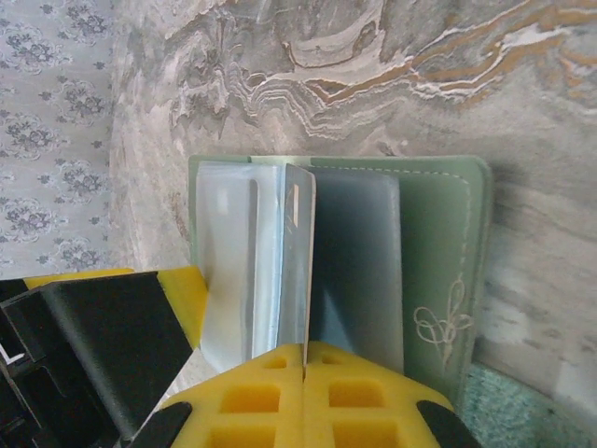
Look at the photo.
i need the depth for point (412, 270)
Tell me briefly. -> Somewhere near 8.3 centimetres.
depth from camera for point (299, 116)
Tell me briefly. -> I'd estimate 12.9 centimetres.
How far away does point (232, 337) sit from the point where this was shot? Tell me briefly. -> 15.2 centimetres from the camera.
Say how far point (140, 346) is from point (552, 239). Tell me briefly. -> approx 12.9 centimetres
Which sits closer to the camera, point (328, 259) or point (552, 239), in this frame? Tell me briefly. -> point (552, 239)
